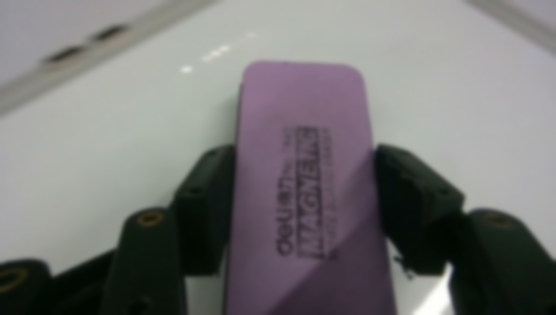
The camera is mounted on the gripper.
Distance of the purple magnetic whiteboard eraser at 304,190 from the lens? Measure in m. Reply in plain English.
Close to 0.087m.

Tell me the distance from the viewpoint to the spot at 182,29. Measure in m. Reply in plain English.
Depth: 0.166m.

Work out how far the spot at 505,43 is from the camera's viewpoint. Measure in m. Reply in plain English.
It's 0.170m away.

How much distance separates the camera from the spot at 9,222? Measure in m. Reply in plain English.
It's roughly 0.120m from the lens.

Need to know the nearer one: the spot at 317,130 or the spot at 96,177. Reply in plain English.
The spot at 317,130 sits closer.

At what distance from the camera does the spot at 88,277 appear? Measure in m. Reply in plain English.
I'd say 0.062m.

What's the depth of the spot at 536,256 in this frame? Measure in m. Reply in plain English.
It's 0.053m away.

